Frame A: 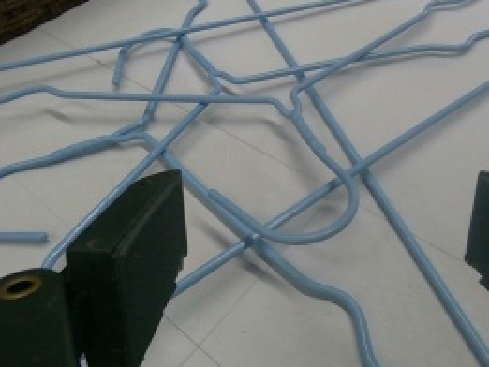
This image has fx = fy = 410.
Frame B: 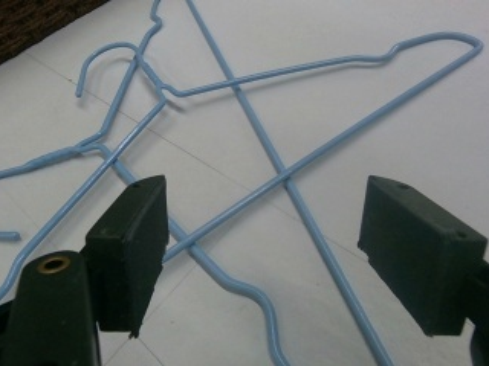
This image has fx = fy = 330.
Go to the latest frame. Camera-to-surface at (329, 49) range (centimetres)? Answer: 25.8 cm
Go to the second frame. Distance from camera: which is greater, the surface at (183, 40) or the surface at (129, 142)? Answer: The surface at (183, 40)
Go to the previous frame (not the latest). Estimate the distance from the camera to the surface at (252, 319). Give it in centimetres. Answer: 16.3 cm
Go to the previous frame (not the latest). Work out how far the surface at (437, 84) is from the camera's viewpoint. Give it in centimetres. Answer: 23.4 cm
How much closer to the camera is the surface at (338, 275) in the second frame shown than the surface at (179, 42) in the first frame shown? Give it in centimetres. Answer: 14.5 cm
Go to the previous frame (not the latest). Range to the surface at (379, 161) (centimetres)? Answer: 20.4 cm
